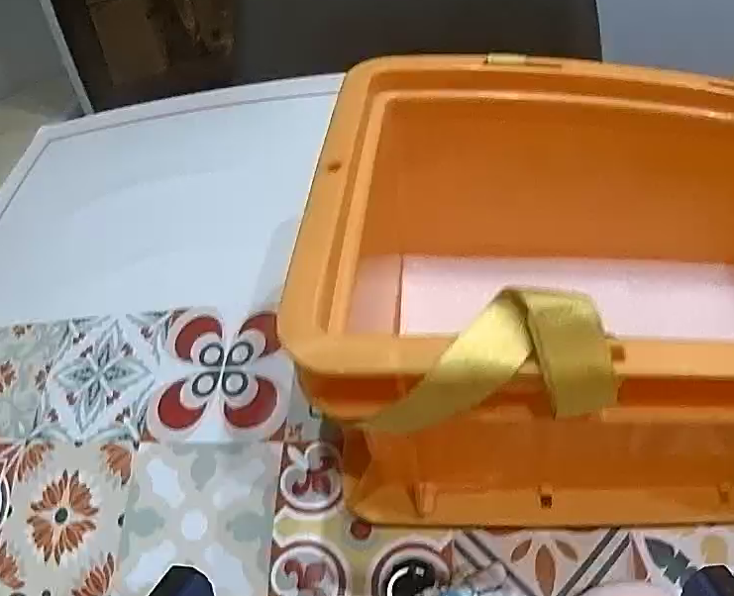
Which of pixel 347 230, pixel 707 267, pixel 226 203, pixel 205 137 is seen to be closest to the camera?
pixel 347 230

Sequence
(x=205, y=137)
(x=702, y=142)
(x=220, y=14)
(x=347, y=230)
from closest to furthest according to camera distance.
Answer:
(x=347, y=230), (x=702, y=142), (x=205, y=137), (x=220, y=14)

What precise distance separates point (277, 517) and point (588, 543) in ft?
0.53

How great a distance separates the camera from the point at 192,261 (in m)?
0.43

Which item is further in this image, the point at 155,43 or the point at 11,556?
the point at 155,43

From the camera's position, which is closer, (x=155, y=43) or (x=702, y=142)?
(x=702, y=142)

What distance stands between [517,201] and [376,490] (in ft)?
0.59

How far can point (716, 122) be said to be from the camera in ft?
0.91

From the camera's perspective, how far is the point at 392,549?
281mm

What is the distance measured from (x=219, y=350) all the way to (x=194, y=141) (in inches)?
10.05

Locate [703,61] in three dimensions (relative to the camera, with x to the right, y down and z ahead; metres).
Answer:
(0.556, -0.436, 0.885)

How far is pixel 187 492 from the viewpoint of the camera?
315 millimetres

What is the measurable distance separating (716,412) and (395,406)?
0.366 ft

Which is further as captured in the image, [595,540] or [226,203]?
[226,203]

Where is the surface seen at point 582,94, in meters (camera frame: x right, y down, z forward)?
(0.106, -0.108, 0.288)

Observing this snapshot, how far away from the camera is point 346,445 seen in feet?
0.99

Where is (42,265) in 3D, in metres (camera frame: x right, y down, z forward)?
(-0.275, -0.037, 0.466)

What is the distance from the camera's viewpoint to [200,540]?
297mm

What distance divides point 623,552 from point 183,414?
0.851 feet

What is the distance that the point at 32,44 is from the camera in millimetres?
1286

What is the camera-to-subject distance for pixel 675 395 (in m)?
0.18

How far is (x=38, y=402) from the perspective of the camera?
1.223 ft

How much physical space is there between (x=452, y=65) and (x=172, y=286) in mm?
245
